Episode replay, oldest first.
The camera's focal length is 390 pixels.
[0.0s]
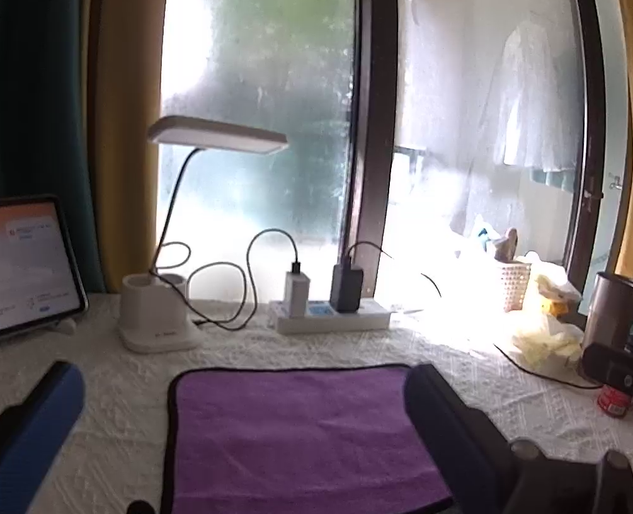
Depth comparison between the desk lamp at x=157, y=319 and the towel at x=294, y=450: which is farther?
desk lamp
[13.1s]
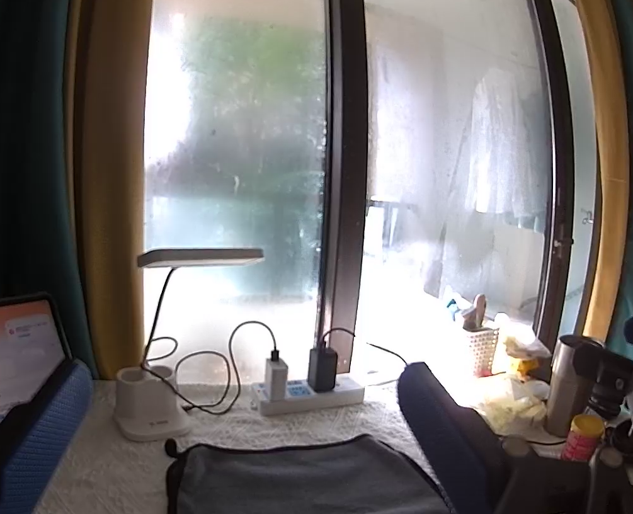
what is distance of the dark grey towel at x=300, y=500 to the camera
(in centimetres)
36.5
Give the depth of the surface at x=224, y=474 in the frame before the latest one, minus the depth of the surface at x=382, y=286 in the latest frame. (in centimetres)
-60.9
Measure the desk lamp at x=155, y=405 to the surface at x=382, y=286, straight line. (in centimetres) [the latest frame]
55.6
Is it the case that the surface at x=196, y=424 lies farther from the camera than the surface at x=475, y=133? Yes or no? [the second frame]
No
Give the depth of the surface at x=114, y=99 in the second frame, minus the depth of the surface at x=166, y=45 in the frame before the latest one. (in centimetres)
-12.3
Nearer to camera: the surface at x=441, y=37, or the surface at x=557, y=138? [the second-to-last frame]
surface at x=441, y=37
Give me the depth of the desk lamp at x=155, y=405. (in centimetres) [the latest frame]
48.6
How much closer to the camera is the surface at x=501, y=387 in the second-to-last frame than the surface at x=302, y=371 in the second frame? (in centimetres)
30.7
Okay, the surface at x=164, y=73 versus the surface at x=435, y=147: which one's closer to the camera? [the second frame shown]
surface at x=164, y=73
